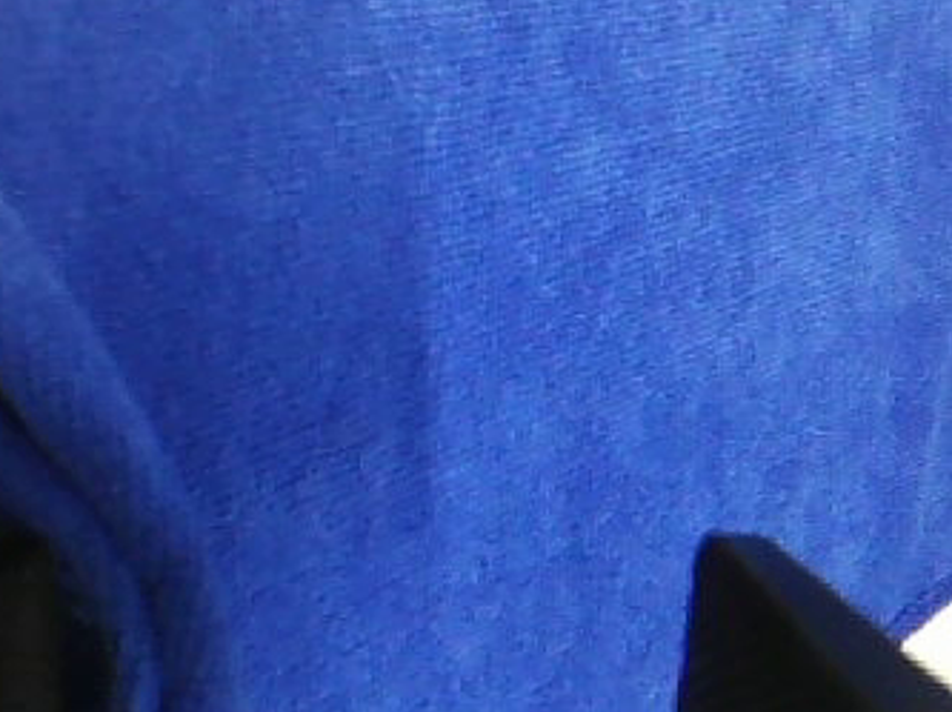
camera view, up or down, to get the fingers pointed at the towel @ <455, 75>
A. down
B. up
B
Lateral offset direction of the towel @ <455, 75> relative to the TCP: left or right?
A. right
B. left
A
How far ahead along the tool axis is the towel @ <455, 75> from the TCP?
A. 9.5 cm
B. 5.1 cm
B
